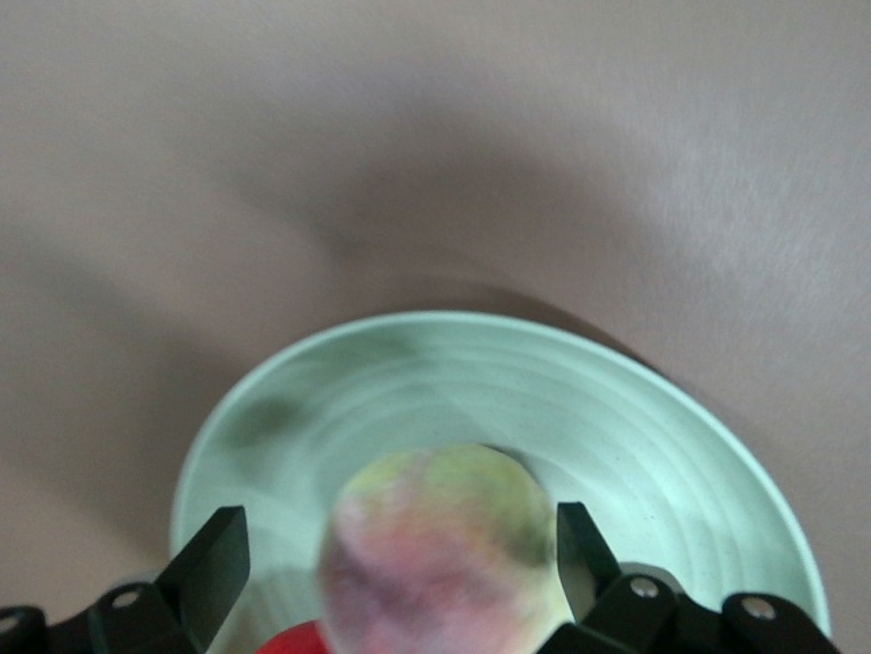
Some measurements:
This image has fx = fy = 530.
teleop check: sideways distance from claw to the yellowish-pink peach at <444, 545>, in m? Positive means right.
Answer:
+0.012
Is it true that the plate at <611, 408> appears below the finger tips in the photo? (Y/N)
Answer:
N
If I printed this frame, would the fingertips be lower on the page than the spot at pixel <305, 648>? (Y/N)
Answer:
N
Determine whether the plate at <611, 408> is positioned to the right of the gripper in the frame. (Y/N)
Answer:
Y
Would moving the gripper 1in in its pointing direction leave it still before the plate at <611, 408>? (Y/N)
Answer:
N
